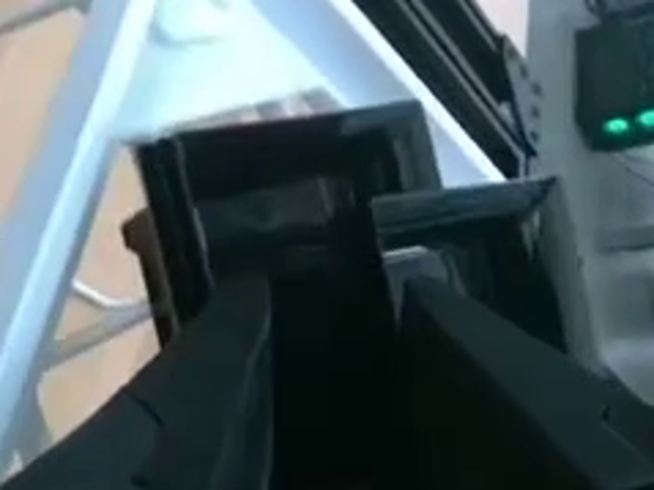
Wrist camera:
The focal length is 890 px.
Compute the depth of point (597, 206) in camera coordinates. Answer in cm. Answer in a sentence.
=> Along the camera's viewing axis, point (597, 206) is 325.4 centimeters out.
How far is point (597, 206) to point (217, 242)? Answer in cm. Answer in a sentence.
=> Point (597, 206) and point (217, 242) are 329.2 centimeters apart.
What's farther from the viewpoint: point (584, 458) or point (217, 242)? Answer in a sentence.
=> Of point (584, 458) and point (217, 242), the more remote from the camera is point (217, 242).
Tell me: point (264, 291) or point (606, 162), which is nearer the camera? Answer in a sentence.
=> Checking point (264, 291) against point (606, 162), the one with less depth is point (264, 291).
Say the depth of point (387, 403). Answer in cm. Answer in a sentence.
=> The depth at point (387, 403) is 10.9 centimeters.
